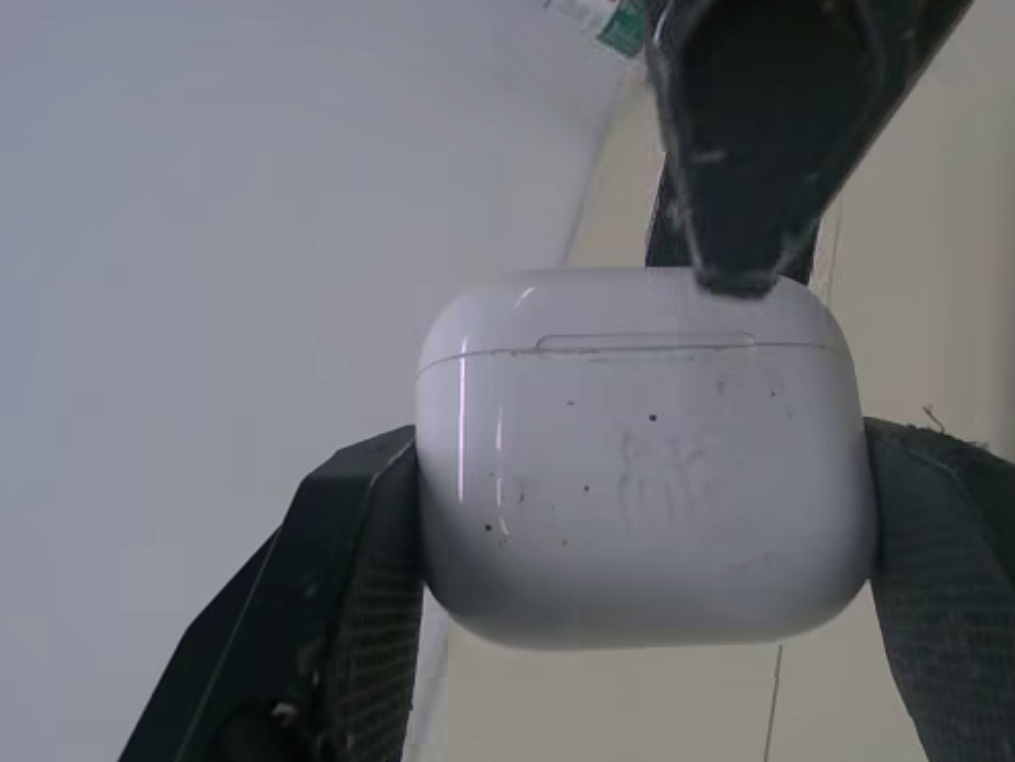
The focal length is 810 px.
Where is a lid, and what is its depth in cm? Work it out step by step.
Location: (553, 309)
Endpoints: (434, 323), (817, 302)
Apparent span = √((817 − 434)² + (323 − 302)²) = 384 px
True span ≈ 4.4 cm
Distance = focal length × true span / apparent span = 810 × 4.4 / 384 = 9.3 cm
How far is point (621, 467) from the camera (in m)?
0.085
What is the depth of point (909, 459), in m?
0.083
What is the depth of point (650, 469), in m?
0.085
